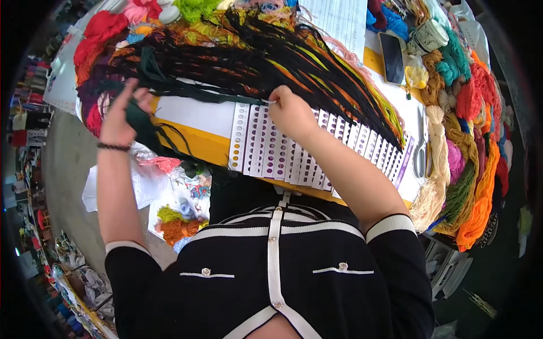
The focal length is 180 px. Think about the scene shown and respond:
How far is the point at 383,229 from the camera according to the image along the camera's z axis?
216 millimetres

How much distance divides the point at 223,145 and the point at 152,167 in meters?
0.763

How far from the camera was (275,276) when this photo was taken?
19.7 centimetres

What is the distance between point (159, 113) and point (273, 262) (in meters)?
0.444

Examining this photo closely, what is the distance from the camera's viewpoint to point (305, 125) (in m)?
0.285

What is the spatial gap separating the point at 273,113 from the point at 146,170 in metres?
0.866

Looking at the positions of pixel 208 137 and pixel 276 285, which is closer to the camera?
pixel 276 285

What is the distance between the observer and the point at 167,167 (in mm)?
935

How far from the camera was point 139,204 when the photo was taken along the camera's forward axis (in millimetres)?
767

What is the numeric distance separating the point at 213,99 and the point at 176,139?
134 millimetres

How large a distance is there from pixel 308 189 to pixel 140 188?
0.861 meters

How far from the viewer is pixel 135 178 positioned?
716 millimetres

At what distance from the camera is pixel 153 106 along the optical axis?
383mm

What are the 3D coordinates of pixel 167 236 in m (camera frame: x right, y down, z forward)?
(-0.756, 0.493, 1.084)

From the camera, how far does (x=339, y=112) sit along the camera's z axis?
14.25 inches

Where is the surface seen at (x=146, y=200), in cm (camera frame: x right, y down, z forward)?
(-70.0, 17.1, 81.6)

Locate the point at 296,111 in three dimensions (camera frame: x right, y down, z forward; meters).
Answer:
(0.049, -0.104, 0.292)

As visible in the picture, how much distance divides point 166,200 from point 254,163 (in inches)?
39.49

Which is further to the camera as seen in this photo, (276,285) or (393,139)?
(393,139)

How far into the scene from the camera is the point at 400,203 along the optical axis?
9.12 inches
